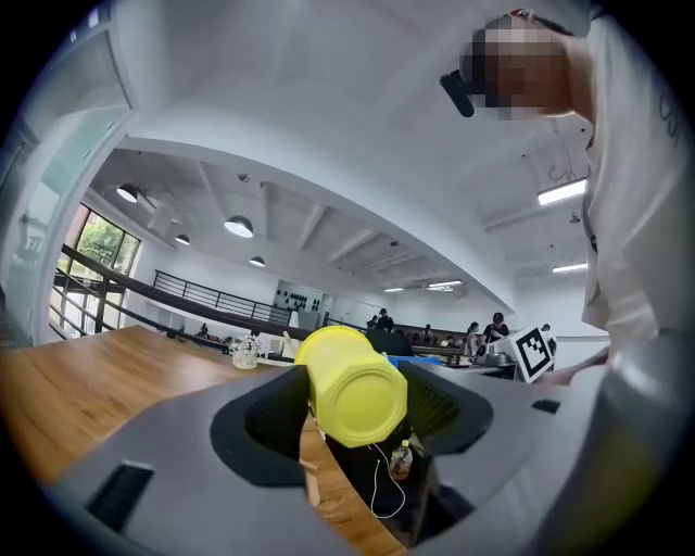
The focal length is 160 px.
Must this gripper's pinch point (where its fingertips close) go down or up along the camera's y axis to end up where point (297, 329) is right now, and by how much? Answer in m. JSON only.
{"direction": "down", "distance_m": 0.313}

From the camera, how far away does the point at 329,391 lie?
0.276ft

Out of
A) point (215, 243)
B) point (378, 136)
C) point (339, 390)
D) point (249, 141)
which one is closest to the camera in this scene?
point (339, 390)

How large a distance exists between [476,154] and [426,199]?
1057mm

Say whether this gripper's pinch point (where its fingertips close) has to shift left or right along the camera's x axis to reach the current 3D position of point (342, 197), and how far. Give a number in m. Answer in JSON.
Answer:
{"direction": "left", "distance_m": 0.066}

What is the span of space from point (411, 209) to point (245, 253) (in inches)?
236.73

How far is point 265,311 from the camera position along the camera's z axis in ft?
19.832

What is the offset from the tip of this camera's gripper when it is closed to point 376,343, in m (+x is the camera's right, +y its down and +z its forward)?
(0.174, 0.379, 0.932)

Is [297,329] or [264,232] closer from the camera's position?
[297,329]

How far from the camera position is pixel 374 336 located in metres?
1.065

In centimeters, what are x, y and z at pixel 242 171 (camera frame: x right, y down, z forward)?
(-97.7, -99.6, 118.6)

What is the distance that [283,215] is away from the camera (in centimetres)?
462.2

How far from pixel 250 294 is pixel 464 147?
7.319 m

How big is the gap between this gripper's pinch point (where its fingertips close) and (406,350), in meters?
1.091

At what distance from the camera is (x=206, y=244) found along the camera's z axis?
4915 millimetres

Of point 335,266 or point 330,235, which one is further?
point 335,266

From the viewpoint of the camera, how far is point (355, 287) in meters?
6.907

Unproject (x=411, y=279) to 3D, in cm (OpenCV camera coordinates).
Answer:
(241.6, 2.3, 614.0)

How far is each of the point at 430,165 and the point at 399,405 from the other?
9.613 feet

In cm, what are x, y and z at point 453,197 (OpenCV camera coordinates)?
(174.3, -137.3, 229.6)

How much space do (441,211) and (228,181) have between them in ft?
15.592

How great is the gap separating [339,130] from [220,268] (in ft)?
20.524

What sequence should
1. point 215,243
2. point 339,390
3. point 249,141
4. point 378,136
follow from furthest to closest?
point 215,243 → point 378,136 → point 249,141 → point 339,390

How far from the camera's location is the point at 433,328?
5.239 m

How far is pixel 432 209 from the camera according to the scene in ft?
6.574

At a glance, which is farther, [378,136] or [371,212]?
[378,136]

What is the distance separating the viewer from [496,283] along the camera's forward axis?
8.970 feet
